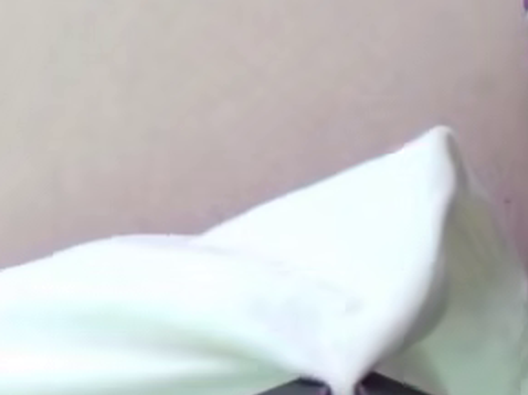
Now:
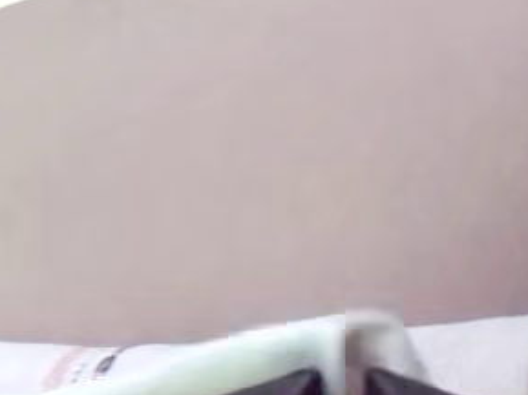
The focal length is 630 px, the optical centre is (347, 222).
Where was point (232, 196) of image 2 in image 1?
[138, 144]
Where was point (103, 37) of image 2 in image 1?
out of view
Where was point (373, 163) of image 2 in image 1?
[291, 90]
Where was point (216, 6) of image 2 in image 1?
out of view
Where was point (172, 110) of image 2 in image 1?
[64, 50]
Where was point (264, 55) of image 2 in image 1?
out of view
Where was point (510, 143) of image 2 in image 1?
[451, 54]
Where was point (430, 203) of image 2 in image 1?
[361, 134]
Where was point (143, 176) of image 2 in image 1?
[42, 131]
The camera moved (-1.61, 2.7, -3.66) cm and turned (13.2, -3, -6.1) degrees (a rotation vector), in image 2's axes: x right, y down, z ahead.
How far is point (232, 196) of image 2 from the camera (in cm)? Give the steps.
Match in image 1: (138, 144)
Lens distortion: too large to triangulate
Estimated depth ≈ 26.6 cm
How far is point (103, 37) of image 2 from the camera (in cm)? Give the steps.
Match in image 1: out of view, so can't triangulate
Estimated depth ≈ 32.1 cm
